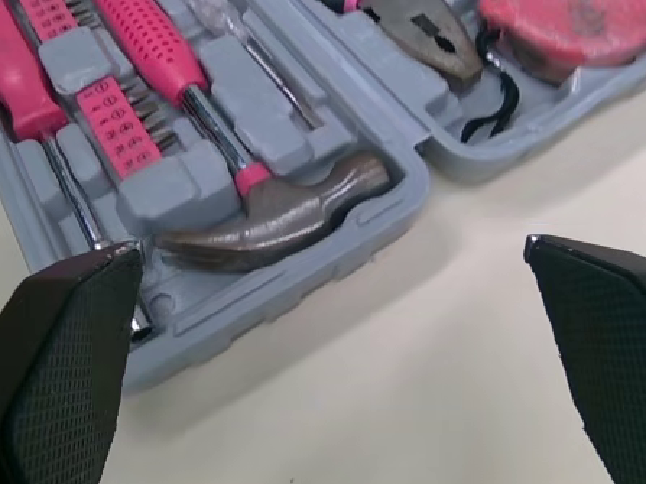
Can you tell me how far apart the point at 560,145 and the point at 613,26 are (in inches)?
1.71

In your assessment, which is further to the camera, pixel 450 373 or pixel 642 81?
pixel 642 81

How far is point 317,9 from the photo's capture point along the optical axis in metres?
0.218

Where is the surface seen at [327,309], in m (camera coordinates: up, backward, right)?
(-0.021, -0.182, 0.001)

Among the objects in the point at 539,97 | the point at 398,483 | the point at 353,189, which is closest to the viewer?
the point at 398,483

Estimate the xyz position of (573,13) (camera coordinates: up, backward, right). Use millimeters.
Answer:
(81, -202, 88)

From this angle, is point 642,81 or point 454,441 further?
point 642,81

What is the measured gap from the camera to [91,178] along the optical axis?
0.610ft

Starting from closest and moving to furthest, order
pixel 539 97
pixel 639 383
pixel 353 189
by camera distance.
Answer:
pixel 639 383 → pixel 353 189 → pixel 539 97

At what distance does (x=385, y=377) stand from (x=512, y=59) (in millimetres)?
125

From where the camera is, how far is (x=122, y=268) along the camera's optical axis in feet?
0.304

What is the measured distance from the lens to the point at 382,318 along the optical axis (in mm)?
180

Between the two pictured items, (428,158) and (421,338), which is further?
(428,158)

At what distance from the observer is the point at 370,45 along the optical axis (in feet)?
0.684

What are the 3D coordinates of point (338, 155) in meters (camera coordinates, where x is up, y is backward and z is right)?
(0.029, -0.192, 0.005)

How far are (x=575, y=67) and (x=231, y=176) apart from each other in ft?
0.404

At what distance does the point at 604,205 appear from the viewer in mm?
192

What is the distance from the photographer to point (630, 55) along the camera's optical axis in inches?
7.66

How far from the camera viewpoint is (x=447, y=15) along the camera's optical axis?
0.699 ft

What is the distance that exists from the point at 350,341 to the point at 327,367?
1.1 centimetres

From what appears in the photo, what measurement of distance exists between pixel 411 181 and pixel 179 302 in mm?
81

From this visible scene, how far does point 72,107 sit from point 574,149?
18.4 cm

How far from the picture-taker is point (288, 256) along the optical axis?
0.559ft
